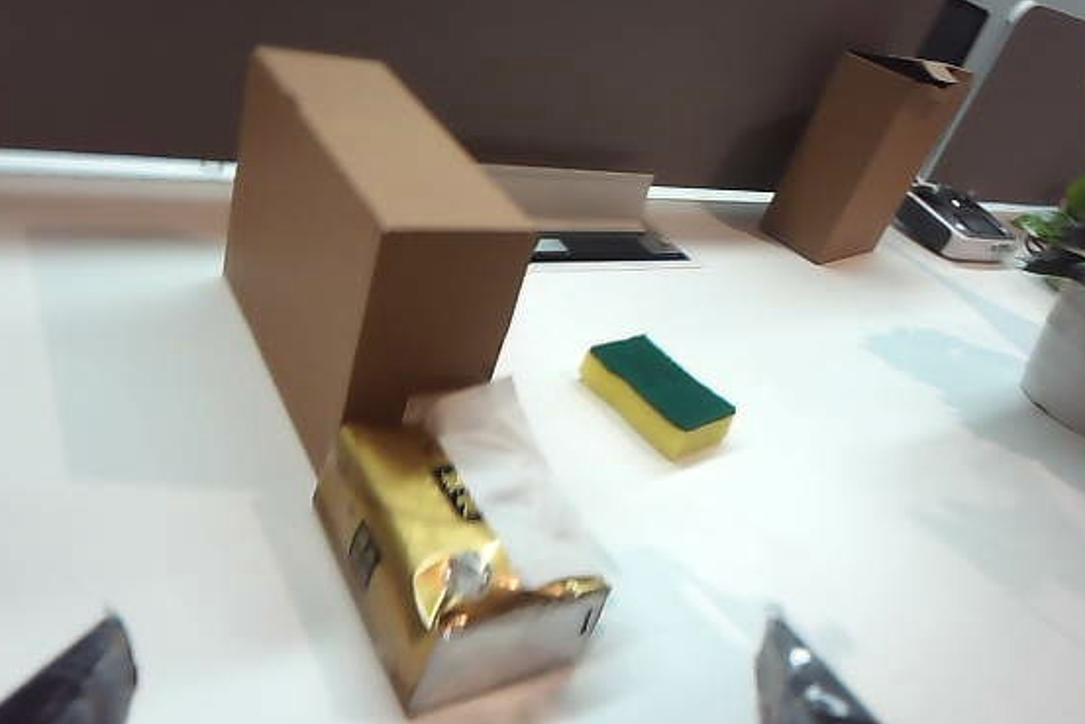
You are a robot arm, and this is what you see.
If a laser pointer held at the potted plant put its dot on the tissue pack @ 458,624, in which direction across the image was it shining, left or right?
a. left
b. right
a
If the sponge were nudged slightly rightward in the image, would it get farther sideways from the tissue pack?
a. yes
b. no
a
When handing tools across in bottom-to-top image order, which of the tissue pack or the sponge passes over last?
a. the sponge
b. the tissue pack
a
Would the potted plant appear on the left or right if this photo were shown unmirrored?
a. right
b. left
a
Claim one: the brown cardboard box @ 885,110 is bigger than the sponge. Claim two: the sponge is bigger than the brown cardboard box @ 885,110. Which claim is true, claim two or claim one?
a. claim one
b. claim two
a
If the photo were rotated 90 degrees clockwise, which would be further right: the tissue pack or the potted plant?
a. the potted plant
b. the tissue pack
a
